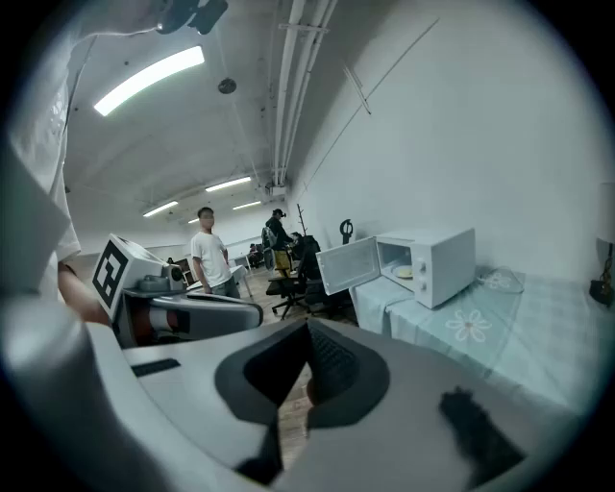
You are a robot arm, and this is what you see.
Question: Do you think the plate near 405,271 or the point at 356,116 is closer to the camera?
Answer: The closer one is the plate near 405,271.

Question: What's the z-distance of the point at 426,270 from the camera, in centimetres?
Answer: Approximately 41.3 centimetres.

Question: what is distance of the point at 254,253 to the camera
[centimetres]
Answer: That's 500.1 centimetres.

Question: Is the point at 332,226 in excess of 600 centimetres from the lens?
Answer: No

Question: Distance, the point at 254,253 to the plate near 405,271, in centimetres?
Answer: Roughly 499.8 centimetres in a straight line.

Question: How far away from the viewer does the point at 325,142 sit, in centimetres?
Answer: 177.8 centimetres from the camera.

